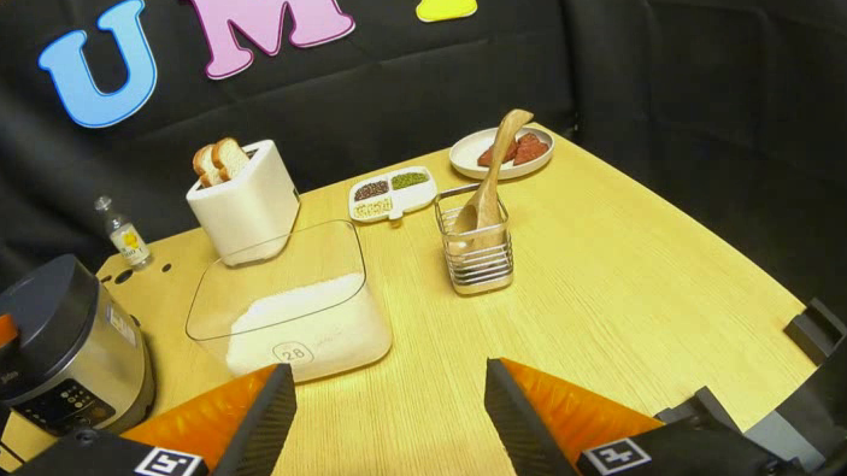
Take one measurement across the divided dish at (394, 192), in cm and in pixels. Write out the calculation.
Physical size ≈ 16.1 cm
Opposite edges: (348, 209), (435, 183)
Size in pixels = √((435 - 348)² + (209 - 183)²) = 91 px
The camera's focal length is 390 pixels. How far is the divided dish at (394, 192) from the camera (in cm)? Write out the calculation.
Distance from the camera = focal length · physical size / size in pixels = 390 · 16.1 / 91 = 69.0 cm
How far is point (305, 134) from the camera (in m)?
0.86
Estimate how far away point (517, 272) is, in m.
0.42
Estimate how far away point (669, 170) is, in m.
0.82
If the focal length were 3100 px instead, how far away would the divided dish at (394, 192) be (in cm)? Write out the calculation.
Distance from the camera = focal length · physical size / size in pixels = 3100 · 16.1 / 91 = 548.5 cm
